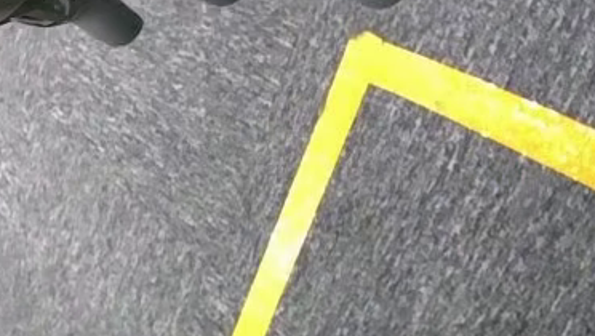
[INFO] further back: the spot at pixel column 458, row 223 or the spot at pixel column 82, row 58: the spot at pixel column 82, row 58
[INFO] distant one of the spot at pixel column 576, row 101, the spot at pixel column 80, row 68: the spot at pixel column 80, row 68
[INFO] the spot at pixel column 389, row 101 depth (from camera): 66 cm
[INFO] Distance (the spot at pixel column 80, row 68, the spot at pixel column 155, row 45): 15 cm
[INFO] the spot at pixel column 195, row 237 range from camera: 80 cm
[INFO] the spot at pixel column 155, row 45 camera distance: 83 cm
